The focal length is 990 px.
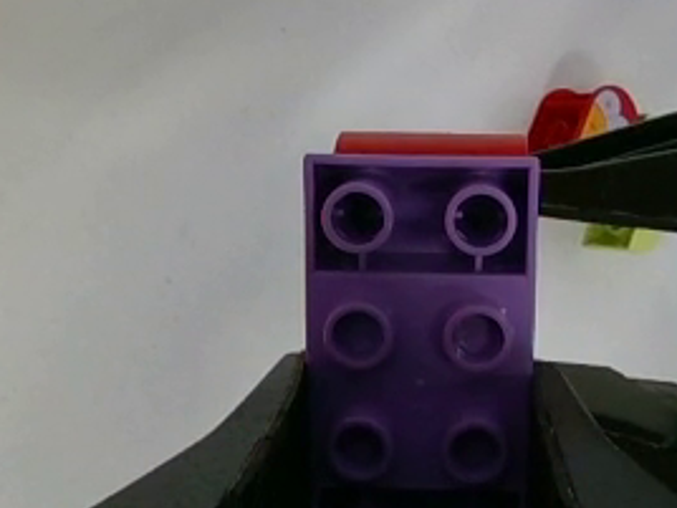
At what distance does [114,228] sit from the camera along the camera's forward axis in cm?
35.6

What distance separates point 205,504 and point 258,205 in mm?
298

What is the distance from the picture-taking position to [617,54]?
1.593ft

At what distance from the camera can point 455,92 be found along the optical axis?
43.2 centimetres

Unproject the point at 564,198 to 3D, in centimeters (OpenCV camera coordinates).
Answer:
(4.0, -1.0, 17.3)

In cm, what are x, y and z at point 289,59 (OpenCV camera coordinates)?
(-1.8, -7.5, 38.8)

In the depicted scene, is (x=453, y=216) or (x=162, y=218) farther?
(x=162, y=218)

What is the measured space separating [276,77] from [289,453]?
11.14 inches

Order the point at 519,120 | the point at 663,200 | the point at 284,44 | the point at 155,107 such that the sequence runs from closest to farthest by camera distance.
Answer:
the point at 663,200 < the point at 155,107 < the point at 284,44 < the point at 519,120

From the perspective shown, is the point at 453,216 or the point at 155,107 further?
the point at 155,107

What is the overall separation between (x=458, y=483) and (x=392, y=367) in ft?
0.061

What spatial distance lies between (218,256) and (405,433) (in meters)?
0.251

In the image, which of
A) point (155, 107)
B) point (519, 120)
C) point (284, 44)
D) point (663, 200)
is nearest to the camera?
point (663, 200)

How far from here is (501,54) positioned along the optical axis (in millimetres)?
444

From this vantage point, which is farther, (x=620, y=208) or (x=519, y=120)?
(x=519, y=120)

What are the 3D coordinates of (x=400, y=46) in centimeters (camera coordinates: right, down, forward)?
(2.6, -8.7, 41.5)

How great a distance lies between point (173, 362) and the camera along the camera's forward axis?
14.60 inches

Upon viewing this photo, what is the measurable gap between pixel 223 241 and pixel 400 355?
252 mm

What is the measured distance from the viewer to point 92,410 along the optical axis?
1.168 feet

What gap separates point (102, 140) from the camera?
0.352 metres

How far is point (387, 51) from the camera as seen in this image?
412 mm

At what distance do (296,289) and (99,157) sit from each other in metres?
0.092

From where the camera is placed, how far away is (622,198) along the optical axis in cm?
16.7
